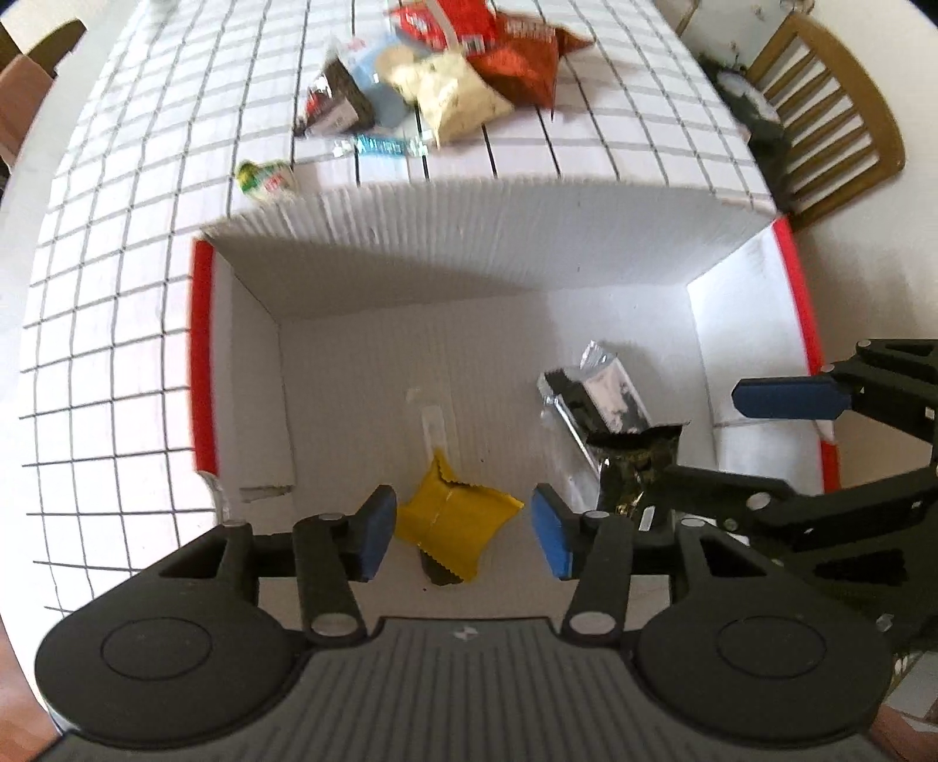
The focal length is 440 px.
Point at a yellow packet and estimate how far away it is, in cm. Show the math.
Position in the image: (454, 521)
Opposite edges: (414, 493), (489, 542)
Span in pixels = √((489 - 414)² + (542 - 493)²) = 90 px
Actual span ≈ 4.4 cm
Depth = focal length × actual span / span in pixels = 440 × 4.4 / 90 = 21.5 cm
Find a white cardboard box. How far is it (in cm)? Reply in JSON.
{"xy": [445, 234], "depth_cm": 18.8}
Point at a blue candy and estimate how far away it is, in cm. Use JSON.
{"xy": [381, 145], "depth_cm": 26.9}
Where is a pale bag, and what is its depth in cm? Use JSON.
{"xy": [451, 94], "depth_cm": 24.4}
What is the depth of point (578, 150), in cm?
28.9
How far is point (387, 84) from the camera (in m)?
0.262
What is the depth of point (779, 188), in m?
0.715
